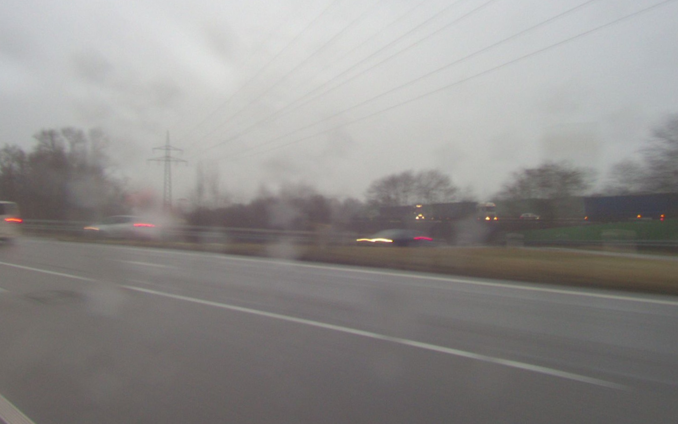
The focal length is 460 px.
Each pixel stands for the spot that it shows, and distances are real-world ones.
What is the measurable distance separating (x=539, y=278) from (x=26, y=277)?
10911mm

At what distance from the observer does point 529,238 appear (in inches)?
2200

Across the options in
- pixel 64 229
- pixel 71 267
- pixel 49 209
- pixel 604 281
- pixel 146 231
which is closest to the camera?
pixel 604 281

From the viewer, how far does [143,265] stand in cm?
1216

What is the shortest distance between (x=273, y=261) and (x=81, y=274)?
4.79 m

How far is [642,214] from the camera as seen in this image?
2604 inches

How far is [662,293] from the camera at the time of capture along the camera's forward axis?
25.3ft

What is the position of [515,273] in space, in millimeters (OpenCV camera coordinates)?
(3494, 1175, 9522)

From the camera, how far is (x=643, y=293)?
25.7ft

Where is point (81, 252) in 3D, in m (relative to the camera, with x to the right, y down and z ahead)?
(-9.66, 1.48, 16.91)

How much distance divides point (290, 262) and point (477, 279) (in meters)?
5.11

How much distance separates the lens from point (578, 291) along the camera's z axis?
8280mm

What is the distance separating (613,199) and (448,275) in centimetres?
7067

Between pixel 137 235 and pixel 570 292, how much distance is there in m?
25.8

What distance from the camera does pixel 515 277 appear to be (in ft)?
30.4

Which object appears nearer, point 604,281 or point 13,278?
point 604,281

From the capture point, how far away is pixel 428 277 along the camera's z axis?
10070 mm

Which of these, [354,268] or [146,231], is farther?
[146,231]

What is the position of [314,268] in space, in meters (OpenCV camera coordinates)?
(-0.62, 1.34, 11.50)

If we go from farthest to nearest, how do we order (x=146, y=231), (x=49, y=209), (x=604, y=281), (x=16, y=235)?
(x=49, y=209), (x=146, y=231), (x=16, y=235), (x=604, y=281)

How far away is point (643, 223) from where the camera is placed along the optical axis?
29470 mm

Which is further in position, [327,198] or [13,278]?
[327,198]

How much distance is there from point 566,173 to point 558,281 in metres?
1.99
